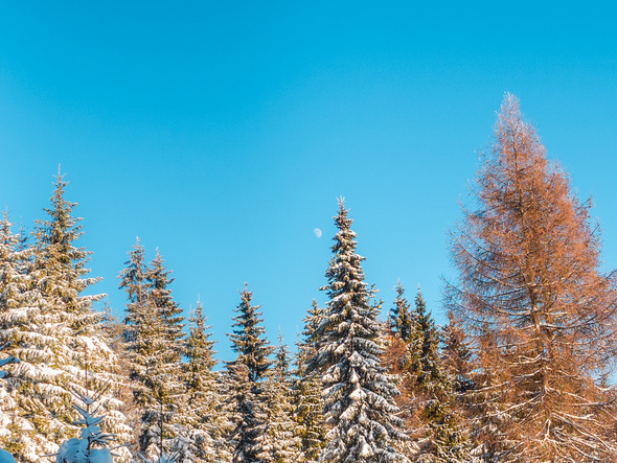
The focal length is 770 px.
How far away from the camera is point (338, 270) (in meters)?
29.3

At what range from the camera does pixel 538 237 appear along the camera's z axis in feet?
62.9

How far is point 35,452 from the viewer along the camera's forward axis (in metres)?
20.7

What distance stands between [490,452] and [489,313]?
3907 millimetres

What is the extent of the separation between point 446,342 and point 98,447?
3332 cm

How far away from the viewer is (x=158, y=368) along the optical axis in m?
31.7

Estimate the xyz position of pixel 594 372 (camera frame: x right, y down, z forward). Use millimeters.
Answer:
(7388, 3607, 18678)

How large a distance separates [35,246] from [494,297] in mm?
17975

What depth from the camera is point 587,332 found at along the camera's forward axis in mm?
18721

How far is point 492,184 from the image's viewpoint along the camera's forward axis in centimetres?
2027

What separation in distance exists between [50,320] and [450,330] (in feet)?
48.3

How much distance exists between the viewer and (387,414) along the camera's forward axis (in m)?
27.4

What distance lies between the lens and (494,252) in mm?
19557

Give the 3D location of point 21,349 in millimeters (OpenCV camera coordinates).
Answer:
(-7415, 3242, 21904)

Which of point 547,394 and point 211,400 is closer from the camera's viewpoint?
point 547,394

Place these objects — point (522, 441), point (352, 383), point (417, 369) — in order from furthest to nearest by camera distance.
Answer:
point (417, 369) > point (352, 383) > point (522, 441)

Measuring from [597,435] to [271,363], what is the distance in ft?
65.8

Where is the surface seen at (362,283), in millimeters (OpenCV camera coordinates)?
(2080, 1973, 28857)

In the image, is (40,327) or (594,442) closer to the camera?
(594,442)

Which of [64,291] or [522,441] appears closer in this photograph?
[522,441]

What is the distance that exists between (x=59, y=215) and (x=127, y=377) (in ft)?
23.3

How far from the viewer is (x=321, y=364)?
95.6ft

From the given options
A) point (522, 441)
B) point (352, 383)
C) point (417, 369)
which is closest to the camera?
point (522, 441)
